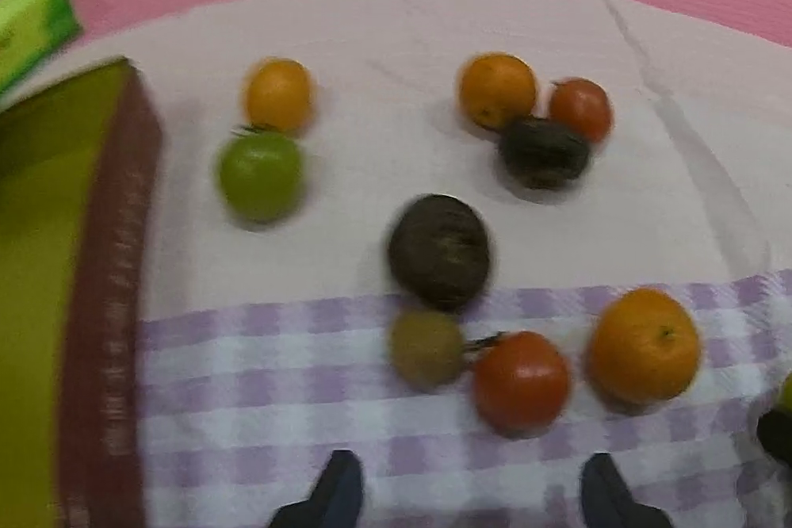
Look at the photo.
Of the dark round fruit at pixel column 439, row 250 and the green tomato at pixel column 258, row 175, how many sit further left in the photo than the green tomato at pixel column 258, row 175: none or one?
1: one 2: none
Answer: 2
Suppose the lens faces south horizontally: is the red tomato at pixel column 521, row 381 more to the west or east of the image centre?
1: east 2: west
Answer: 2
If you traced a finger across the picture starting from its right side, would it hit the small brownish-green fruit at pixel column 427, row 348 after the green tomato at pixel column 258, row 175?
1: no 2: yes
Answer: 1
